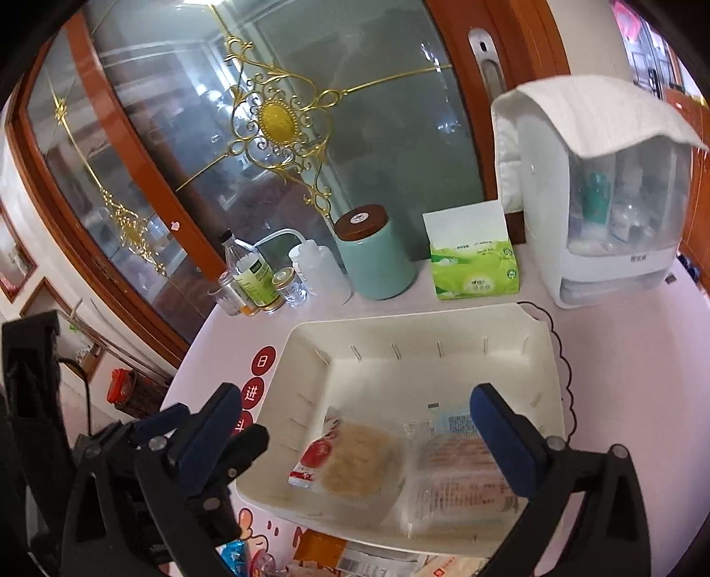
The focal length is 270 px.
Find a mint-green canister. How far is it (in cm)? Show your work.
Location: (377, 262)
Edge pixels: (350, 210), (394, 296)
Size in pixels = √((394 − 350)² + (296 − 210)²) = 97 px
True size ≈ 16.1 cm
Distance from the camera = focal length × true size / size in pixels = 270 × 16.1 / 97 = 44.8 cm
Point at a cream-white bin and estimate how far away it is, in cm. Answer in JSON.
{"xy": [550, 369], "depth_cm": 20.0}
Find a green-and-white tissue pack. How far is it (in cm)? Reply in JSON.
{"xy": [475, 271], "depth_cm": 35.2}
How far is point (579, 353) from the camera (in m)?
0.257
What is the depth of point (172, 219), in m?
0.512
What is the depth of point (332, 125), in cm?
36.6
